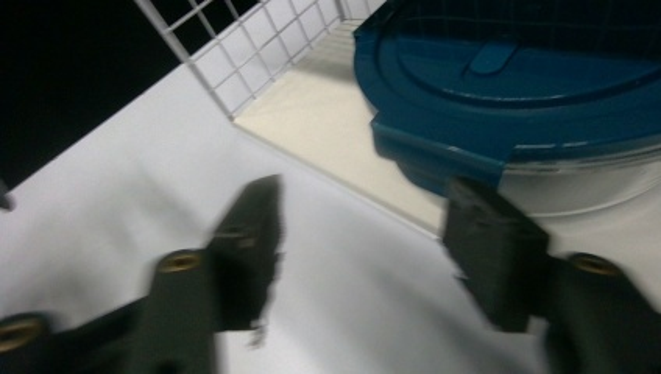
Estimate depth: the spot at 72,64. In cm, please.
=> 39.8
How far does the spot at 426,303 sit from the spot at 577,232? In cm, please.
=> 7.2
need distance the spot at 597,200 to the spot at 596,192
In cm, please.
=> 0.4
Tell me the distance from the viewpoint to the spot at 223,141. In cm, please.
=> 30.3
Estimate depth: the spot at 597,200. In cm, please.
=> 14.9
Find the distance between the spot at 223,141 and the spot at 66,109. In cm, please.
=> 25.5
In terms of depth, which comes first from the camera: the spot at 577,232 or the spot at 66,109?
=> spot at 577,232
